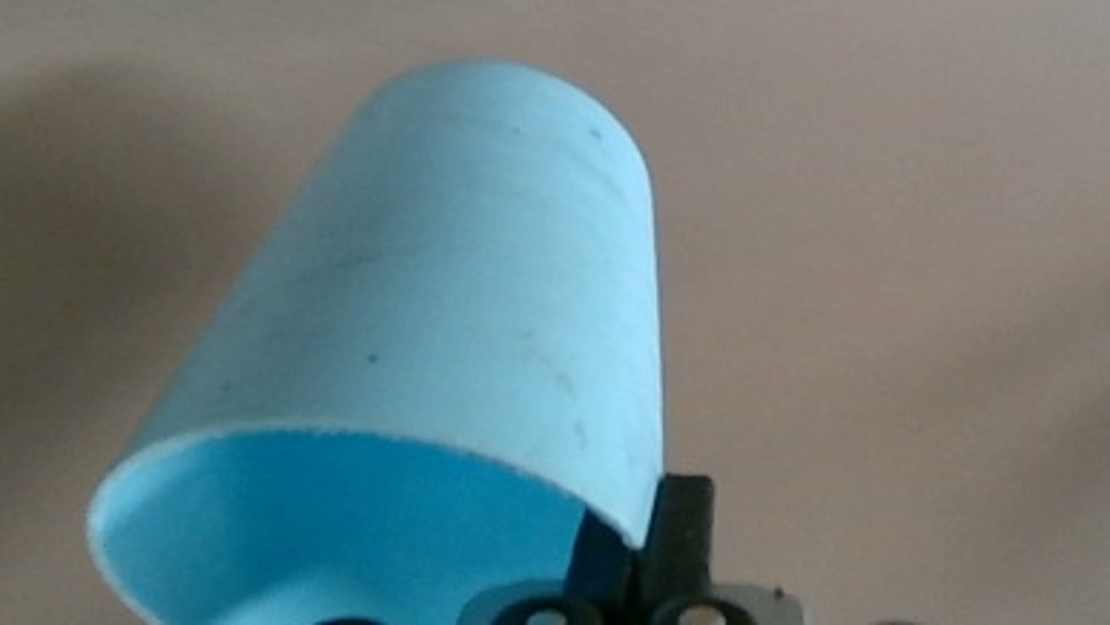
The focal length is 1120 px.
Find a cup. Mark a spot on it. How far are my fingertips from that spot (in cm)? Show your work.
Where the fingertips would meet: pixel (650, 590), depth ≈ 16.4 cm
Cup: pixel (440, 345), depth ≈ 13.0 cm
Forward = object depth - fingertip depth = 13.0 - 16.4 = -3.4 cm
Right of the fingertips ≈ -2.3 cm
Down from the fingertips ≈ -4.2 cm
Distance = √(forward² + right² + down²) = √((-3.4)² + (-2.3)² + (-4.2)²) = 5.9 cm
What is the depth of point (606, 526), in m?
0.144
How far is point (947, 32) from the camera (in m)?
0.436
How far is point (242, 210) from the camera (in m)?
0.248
